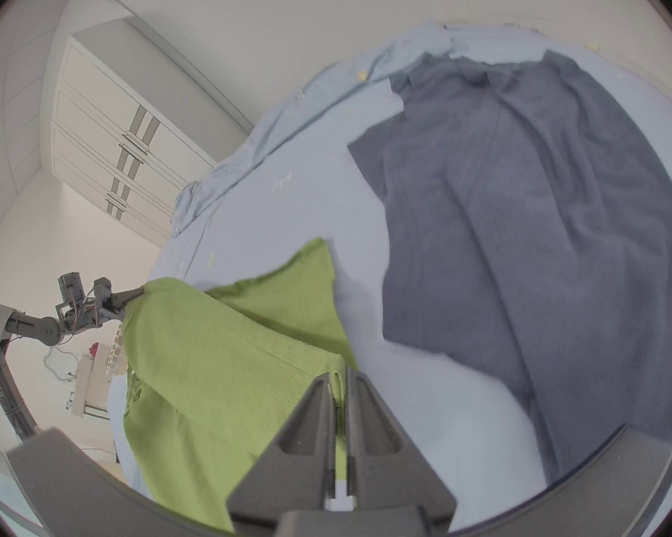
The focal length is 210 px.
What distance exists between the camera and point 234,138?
1.26 m

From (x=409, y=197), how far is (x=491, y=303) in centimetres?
10.2

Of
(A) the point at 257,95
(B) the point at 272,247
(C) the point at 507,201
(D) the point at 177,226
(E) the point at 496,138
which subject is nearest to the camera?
(C) the point at 507,201

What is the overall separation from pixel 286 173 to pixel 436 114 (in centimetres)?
27.5

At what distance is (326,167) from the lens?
28.3 cm

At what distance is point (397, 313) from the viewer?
11.9 centimetres

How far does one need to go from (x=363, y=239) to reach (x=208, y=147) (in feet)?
4.63

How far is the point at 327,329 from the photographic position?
0.14m

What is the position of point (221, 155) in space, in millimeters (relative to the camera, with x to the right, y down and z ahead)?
(-746, -736, 1134)

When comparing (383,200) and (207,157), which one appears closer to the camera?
(383,200)

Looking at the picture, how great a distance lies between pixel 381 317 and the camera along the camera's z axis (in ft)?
0.44

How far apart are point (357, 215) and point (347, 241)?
0.099 ft

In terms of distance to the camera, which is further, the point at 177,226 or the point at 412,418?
the point at 177,226

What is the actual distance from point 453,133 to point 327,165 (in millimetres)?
179

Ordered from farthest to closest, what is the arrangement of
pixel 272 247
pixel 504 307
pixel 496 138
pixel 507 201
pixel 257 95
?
pixel 257 95 → pixel 272 247 → pixel 496 138 → pixel 507 201 → pixel 504 307

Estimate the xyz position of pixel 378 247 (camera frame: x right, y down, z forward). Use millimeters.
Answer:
(34, -17, 163)

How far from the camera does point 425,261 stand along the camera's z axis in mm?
123

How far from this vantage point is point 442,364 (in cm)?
9.8

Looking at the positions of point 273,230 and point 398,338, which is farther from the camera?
point 273,230

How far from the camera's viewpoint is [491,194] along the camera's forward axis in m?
0.11

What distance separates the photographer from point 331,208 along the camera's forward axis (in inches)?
8.81

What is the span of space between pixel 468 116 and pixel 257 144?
0.56 metres

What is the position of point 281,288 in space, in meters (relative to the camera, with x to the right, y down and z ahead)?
(-0.050, 0.018, 0.186)
